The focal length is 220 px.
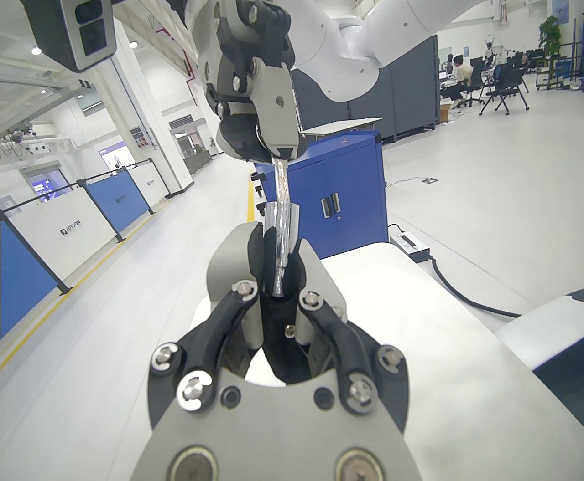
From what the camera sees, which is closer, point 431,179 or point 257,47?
point 257,47

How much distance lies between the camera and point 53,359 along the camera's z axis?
1594mm

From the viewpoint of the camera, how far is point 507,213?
1484mm

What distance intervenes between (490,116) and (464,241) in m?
4.125

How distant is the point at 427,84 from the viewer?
3.607 meters

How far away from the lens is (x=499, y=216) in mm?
1491

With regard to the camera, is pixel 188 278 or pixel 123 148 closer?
pixel 188 278

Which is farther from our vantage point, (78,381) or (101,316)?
(101,316)

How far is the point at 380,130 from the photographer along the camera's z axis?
388.9 cm

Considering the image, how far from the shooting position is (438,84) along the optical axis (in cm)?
363.4

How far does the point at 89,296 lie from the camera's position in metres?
2.376

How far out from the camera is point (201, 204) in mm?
4384

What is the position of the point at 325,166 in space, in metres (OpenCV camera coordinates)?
(0.224, -0.386, 1.069)

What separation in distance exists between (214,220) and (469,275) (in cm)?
298.0

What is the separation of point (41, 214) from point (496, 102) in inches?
329.72

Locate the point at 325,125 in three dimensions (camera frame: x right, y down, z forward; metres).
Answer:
(0.656, -1.702, 3.080)

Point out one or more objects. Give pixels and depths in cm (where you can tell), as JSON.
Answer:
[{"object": "chrome cylinder", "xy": [282, 227], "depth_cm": 11.3}, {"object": "black cable", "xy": [465, 299]}]

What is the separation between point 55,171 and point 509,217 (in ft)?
25.582
